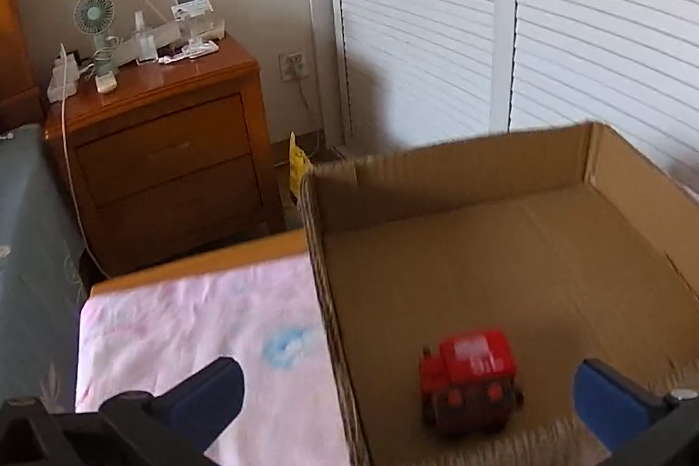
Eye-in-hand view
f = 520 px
The estimated width of the red toy truck is 4.9 cm.
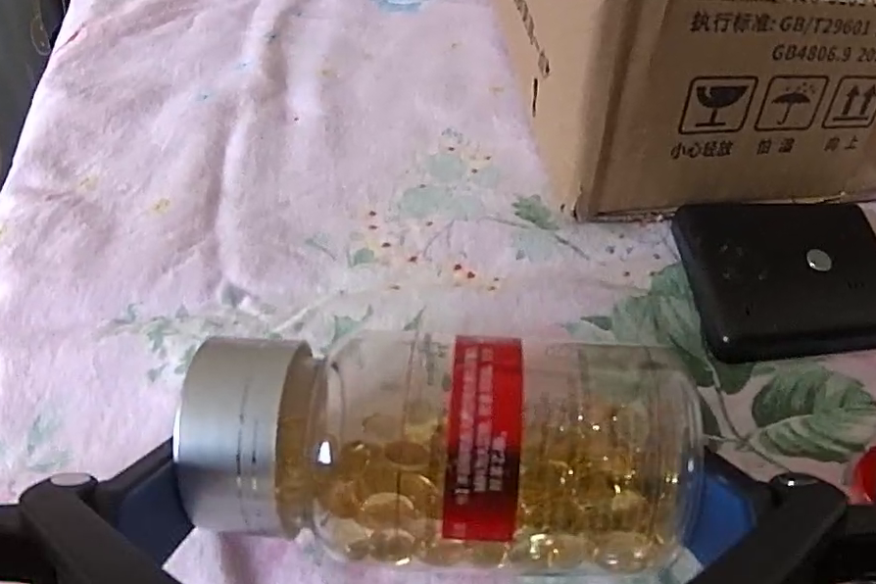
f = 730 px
The estimated width of the translucent plastic bottle at <413, 448> is 3.9 cm.
